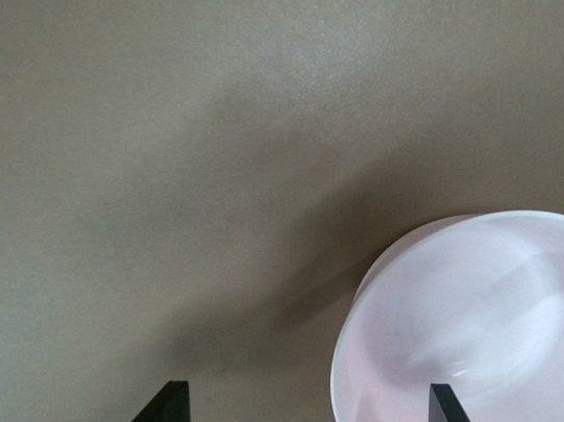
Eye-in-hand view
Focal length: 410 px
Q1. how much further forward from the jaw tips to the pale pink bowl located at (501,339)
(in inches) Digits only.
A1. 0.6

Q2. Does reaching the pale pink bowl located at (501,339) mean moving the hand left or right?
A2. right

